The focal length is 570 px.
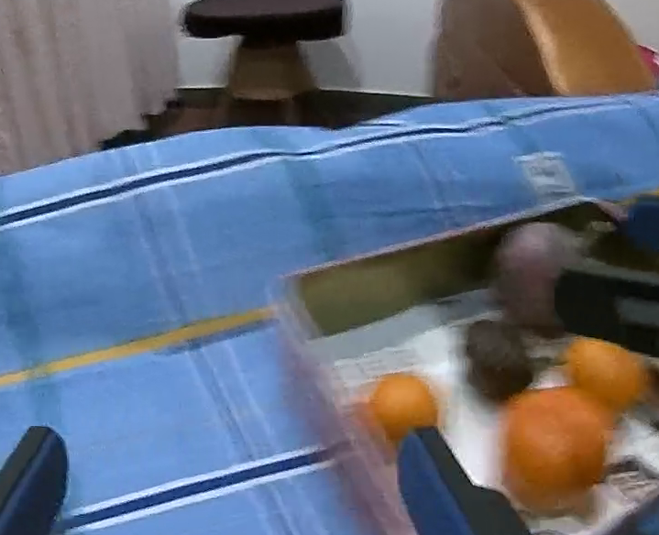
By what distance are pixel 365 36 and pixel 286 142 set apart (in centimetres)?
220.9

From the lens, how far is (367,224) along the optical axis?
0.284m

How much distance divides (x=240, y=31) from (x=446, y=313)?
1.714 meters

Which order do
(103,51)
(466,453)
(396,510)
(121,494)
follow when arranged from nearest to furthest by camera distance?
(396,510)
(121,494)
(466,453)
(103,51)

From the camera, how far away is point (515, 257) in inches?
10.02

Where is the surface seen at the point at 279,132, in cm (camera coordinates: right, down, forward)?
(-2.7, -7.6, 31.0)

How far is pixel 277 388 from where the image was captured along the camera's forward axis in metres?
0.236

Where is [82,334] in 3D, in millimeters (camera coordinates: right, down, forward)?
(-112, 31, 237)

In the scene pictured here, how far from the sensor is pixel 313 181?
0.280 m

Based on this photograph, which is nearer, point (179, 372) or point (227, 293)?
point (179, 372)

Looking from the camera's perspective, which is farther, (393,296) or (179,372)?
(393,296)

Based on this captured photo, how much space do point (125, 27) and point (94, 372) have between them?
1974mm

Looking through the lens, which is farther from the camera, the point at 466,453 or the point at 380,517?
the point at 466,453

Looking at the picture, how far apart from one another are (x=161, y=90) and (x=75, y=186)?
7.142 feet

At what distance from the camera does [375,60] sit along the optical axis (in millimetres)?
2351

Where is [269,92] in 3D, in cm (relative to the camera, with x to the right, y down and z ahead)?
(-20.1, -62.5, 192.0)

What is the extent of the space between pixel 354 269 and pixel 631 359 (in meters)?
0.126

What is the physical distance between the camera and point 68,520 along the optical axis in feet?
0.576

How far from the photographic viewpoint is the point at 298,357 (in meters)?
0.198

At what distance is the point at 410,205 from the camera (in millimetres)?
293

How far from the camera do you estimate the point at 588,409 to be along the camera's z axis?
18.4 cm

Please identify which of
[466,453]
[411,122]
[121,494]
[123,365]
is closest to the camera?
[121,494]

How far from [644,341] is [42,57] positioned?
1664mm
